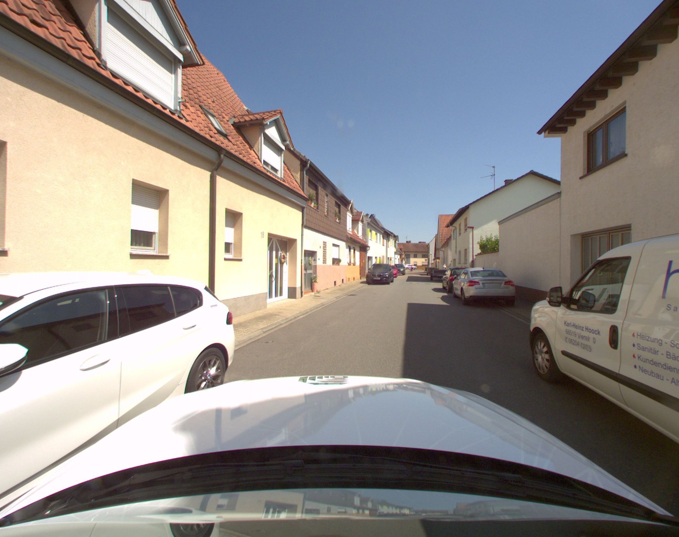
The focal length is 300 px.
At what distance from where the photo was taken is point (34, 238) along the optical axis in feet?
12.0

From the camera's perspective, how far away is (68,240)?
4.05m

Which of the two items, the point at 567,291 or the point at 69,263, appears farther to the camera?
the point at 69,263

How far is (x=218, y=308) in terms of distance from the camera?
3.62 m

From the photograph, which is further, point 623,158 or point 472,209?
point 472,209

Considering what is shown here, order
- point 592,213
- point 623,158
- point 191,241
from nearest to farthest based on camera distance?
point 191,241 < point 623,158 < point 592,213

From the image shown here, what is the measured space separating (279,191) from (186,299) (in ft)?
25.7

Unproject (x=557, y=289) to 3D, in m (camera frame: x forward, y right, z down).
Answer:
(3.73, 2.52, 0.24)

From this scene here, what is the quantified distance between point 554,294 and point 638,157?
5746mm

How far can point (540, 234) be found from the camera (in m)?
12.0

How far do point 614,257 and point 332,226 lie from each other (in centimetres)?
1585

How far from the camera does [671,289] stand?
2.37 metres

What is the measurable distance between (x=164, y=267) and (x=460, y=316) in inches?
313

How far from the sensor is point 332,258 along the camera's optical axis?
19.1 meters

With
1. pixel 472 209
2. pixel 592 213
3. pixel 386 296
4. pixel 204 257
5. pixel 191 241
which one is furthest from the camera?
pixel 472 209

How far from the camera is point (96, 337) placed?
221 cm

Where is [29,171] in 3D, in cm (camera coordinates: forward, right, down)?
(358, -397, -122)

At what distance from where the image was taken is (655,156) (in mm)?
6457

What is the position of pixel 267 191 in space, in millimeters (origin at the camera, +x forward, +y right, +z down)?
(9958, -2455, -2548)

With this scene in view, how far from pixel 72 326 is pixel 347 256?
20.9 m

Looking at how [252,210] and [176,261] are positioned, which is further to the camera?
[252,210]

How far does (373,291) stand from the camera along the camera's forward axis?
17680 millimetres

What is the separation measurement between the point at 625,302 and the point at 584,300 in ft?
3.21
